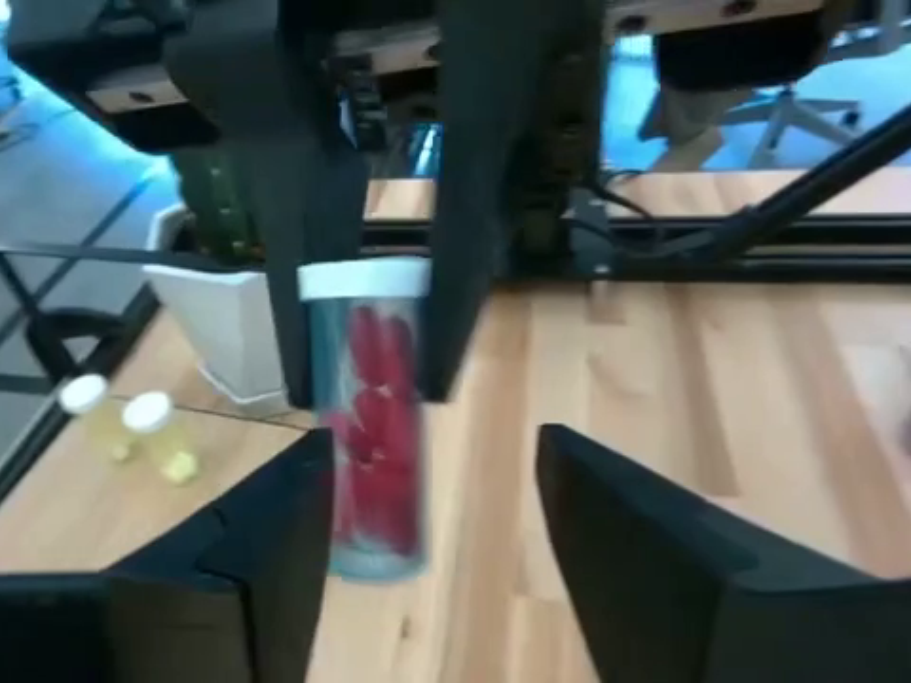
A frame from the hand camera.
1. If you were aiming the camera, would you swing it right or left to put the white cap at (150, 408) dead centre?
left
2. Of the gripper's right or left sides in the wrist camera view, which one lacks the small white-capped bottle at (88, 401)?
right
